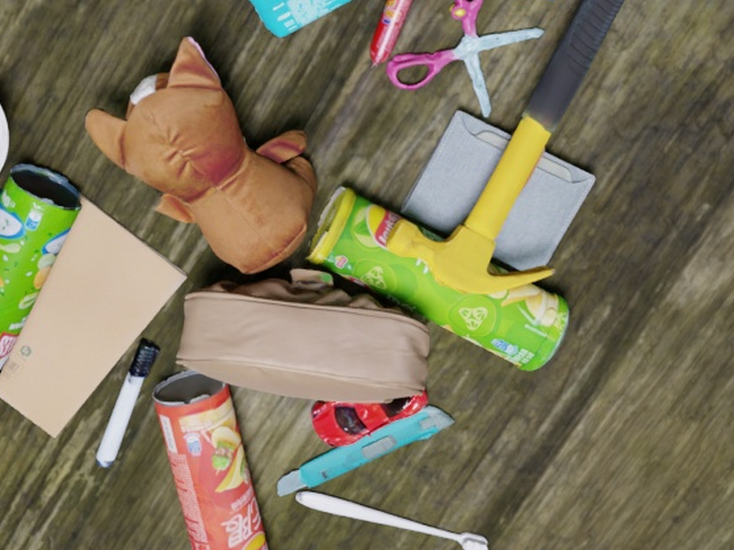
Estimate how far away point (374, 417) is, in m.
1.058
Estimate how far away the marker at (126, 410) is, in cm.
110.6
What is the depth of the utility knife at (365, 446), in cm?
109.4
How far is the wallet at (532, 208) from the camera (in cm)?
101.2
